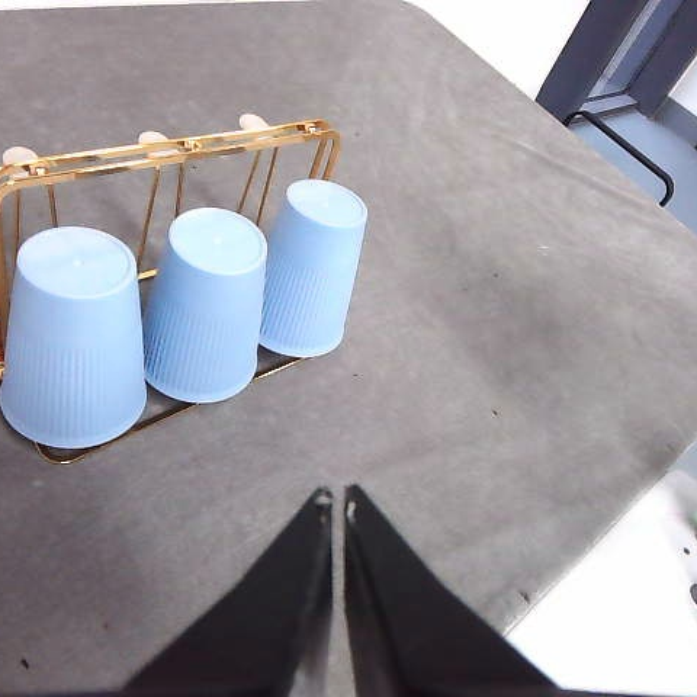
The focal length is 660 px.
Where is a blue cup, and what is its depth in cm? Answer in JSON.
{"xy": [74, 392], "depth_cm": 36.0}
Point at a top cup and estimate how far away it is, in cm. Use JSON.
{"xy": [317, 235], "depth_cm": 42.9}
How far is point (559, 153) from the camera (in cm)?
94.2
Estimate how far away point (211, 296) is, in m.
0.379
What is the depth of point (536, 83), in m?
1.643
